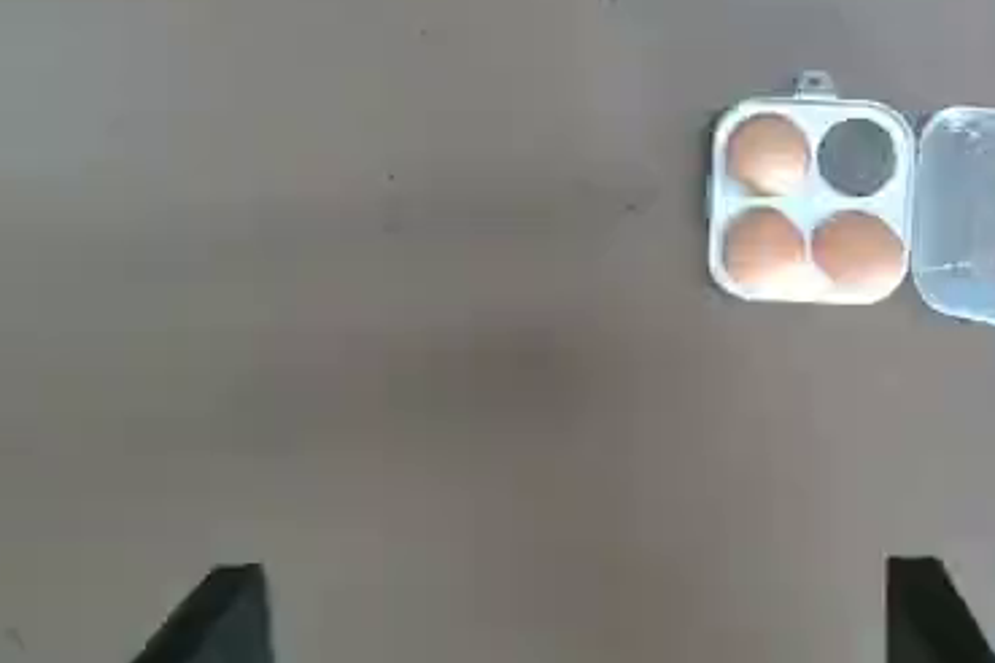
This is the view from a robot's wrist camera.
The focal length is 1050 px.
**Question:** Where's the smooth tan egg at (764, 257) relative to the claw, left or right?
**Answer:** right

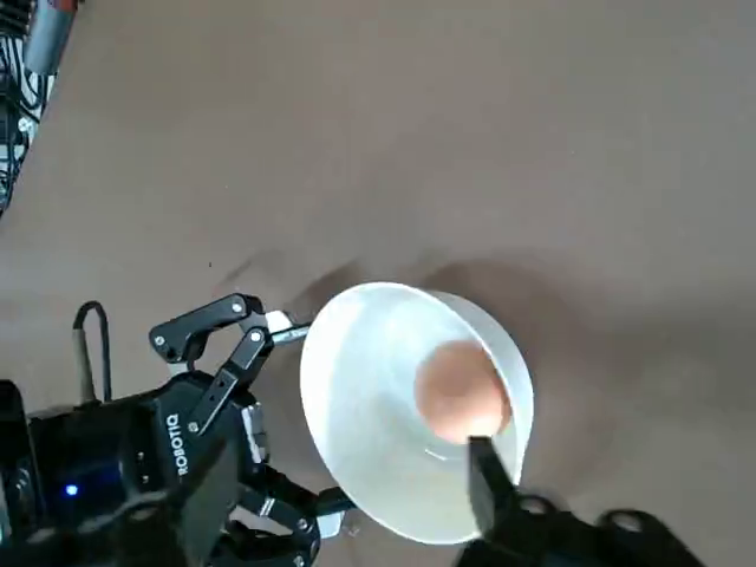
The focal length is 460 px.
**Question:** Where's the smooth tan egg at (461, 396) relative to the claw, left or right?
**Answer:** right

